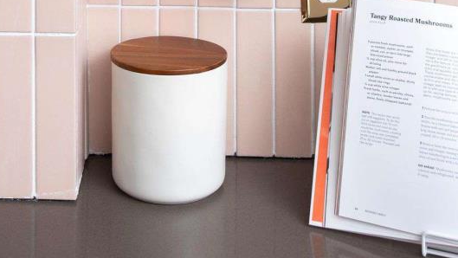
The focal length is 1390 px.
1. Please report the distance between the lens and pixel (440,175).
Relative to the camera, pixel (440,175) sits at a depth of 1.61 meters.
2. Report the depth value at the wooden canister lid seen at (168,55).
From the lens, the wooden canister lid seen at (168,55) is about 1.72 meters away.
3. please estimate depth for pixel (296,143)
Pixel (296,143) has a depth from the camera of 1.83 meters.
4. i need the depth for pixel (235,91)
The estimated depth of pixel (235,91) from the camera is 1.82 meters.
5. What is the depth value of pixel (442,68)?
In camera coordinates, pixel (442,68) has a depth of 1.63 meters.
6. Measure pixel (442,68) to the wooden canister lid seen at (168,55), straight line.
From pixel (442,68) to the wooden canister lid seen at (168,55) it is 0.33 meters.
7. Work out how far pixel (440,175) is from pixel (235,91).
Measured point to point, pixel (440,175) and pixel (235,91) are 0.32 meters apart.
